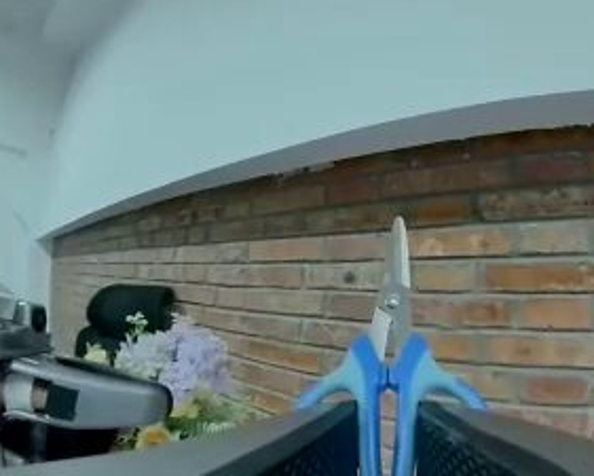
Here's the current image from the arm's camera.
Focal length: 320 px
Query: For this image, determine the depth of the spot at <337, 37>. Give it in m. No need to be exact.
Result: The camera is 0.54 m from the spot at <337, 37>.
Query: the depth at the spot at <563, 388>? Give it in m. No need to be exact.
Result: 0.33 m or so.
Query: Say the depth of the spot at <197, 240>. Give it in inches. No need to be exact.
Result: It's about 38 in away.
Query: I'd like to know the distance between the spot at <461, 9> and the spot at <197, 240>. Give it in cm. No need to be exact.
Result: 87 cm
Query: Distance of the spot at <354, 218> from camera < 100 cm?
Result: yep
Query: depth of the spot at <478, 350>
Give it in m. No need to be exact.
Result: That's 0.43 m.
